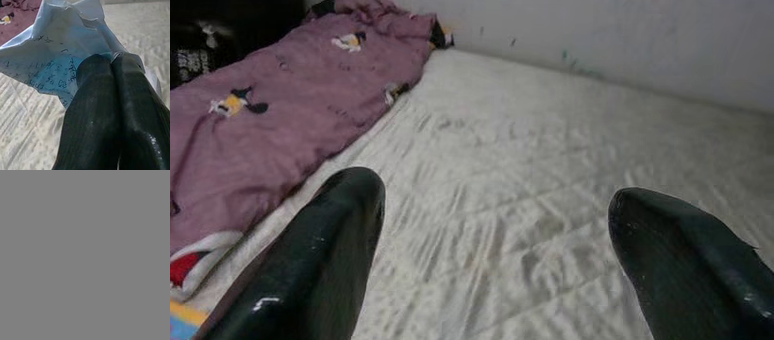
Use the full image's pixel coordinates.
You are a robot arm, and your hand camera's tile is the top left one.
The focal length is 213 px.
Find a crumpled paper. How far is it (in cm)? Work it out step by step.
Location: (52, 57)
Edges: (27, 84), (101, 6)
Size in the image = √((101 - 27)² + (84 - 6)²) = 108 px
Actual size ≈ 5.8 cm
Depth = focal length × actual size / size in the image = 213 × 5.8 / 108 = 11.4 cm
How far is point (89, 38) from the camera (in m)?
0.100
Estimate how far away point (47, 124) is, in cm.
54.6
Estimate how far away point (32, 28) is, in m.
0.095
